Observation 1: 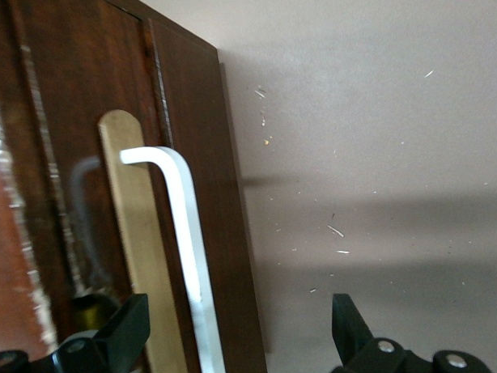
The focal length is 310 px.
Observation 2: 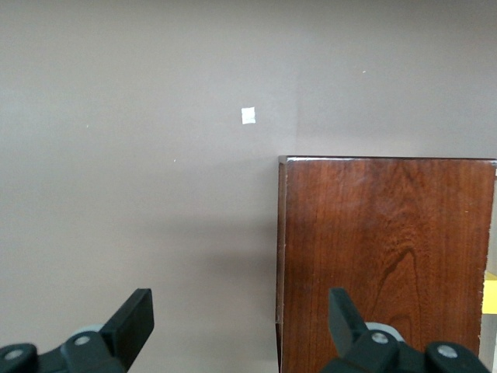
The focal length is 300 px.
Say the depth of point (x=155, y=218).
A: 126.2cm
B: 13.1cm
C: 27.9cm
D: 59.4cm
D
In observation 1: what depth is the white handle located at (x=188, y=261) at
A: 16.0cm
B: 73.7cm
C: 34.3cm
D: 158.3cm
A
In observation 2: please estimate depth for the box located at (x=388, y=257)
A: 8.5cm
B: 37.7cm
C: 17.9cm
B
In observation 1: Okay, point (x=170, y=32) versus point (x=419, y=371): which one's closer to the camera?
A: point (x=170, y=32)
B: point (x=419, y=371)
B
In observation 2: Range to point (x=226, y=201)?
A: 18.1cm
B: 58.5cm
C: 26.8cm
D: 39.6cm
B
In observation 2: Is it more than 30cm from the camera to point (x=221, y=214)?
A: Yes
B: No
A
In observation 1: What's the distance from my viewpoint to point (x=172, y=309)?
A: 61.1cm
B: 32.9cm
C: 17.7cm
C
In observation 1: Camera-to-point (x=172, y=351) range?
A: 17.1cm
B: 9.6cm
A
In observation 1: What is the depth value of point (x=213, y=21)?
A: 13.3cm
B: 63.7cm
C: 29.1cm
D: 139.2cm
C
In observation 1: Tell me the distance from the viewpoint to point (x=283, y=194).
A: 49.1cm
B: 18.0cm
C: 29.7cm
C
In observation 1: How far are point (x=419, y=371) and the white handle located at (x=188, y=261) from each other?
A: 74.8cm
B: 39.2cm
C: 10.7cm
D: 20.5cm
C
